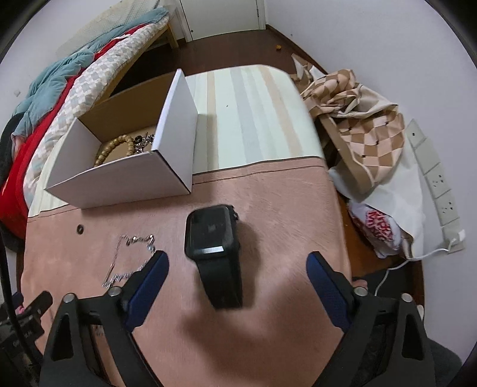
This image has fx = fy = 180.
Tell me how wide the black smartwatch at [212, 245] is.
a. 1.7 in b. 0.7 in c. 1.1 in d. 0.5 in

c

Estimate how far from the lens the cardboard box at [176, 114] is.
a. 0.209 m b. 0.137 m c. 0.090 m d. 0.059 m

b

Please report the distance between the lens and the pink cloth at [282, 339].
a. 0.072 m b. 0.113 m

b

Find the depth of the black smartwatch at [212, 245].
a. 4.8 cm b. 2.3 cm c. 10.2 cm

c

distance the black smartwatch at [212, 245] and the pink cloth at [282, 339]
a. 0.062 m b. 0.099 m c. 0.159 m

b

